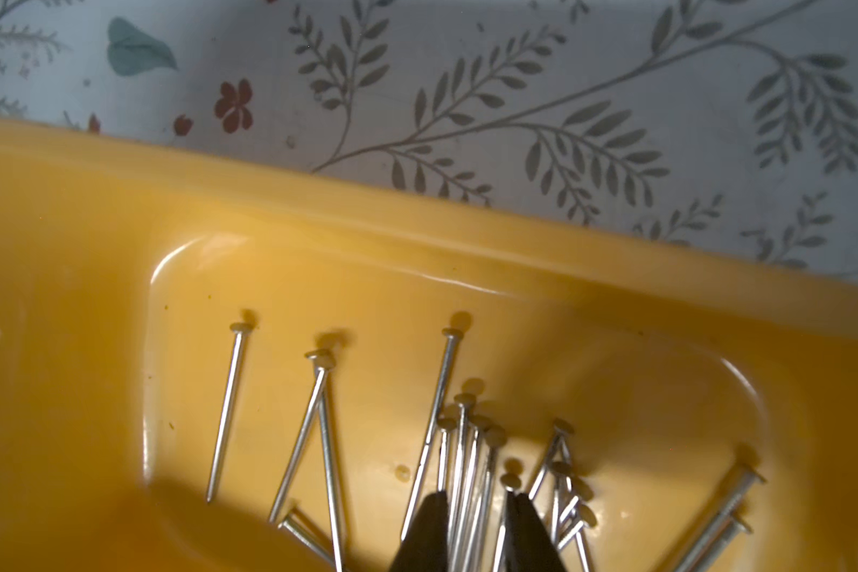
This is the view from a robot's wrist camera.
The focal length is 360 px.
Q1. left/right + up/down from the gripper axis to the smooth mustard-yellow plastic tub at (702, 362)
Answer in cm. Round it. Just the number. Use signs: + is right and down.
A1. 6, -3

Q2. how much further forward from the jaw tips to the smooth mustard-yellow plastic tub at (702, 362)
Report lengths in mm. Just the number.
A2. 20

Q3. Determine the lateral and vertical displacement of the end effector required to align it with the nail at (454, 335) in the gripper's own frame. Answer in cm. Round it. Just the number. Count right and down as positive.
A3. -1, -3

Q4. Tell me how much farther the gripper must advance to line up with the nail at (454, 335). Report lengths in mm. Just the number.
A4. 34

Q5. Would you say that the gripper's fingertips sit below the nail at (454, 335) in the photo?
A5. Yes.

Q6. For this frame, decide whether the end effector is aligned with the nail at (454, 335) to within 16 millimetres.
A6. No.

